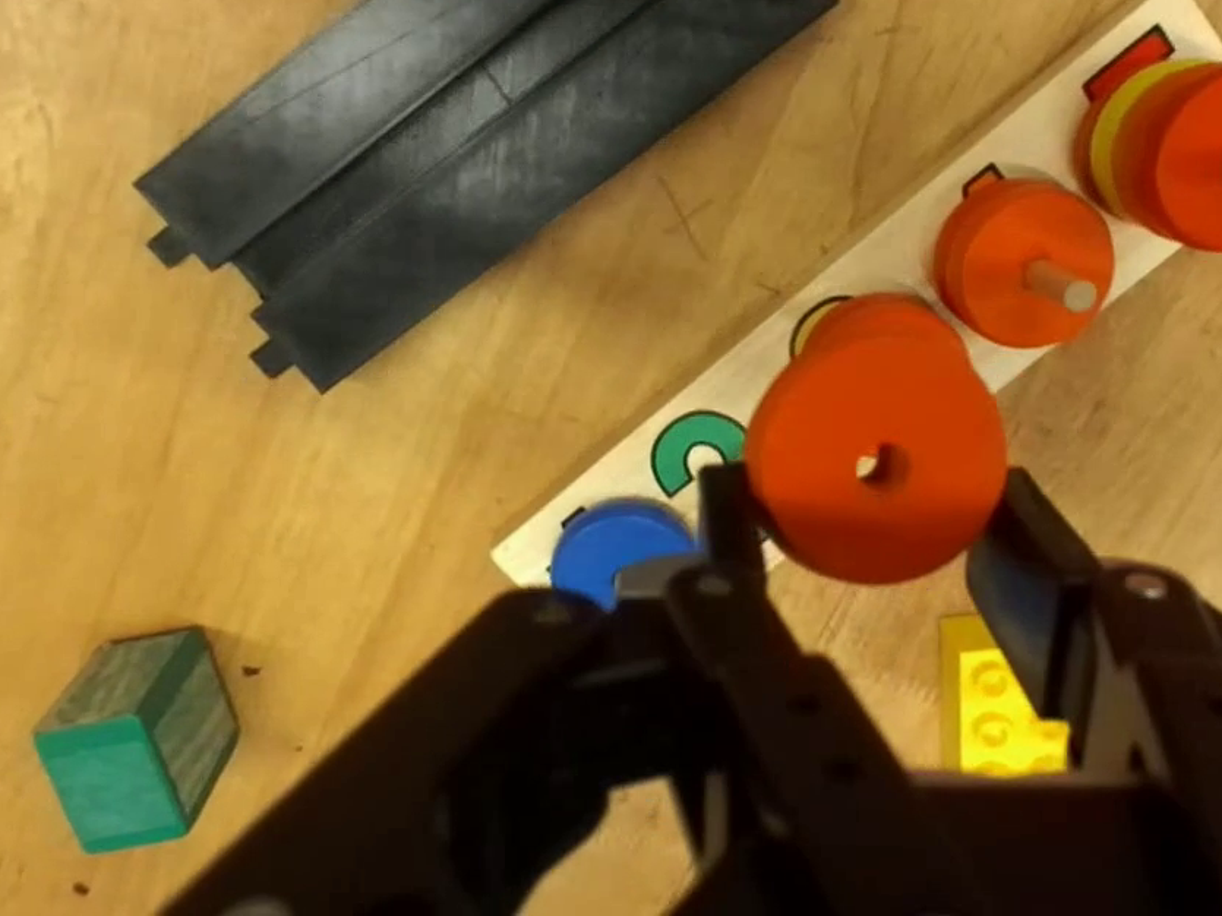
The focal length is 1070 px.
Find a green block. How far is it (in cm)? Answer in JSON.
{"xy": [128, 746], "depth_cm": 25.1}
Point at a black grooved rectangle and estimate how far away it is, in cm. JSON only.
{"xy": [493, 113], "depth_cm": 24.3}
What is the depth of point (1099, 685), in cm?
12.1
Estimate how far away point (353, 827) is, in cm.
8.7
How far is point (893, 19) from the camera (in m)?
0.250
